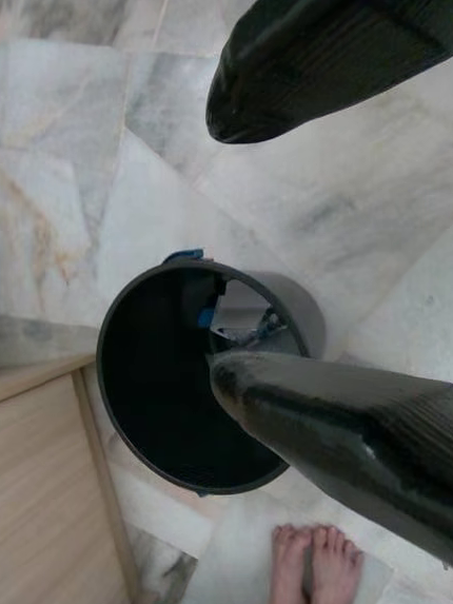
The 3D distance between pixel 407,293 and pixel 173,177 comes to 454 mm.
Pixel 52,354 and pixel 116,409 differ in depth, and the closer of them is pixel 116,409.
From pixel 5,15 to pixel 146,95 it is 380 mm.
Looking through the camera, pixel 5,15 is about 874 mm away.
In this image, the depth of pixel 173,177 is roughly 790 mm.
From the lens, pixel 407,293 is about 670 mm away.
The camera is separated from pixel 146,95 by 790 mm.
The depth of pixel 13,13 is 867 mm.
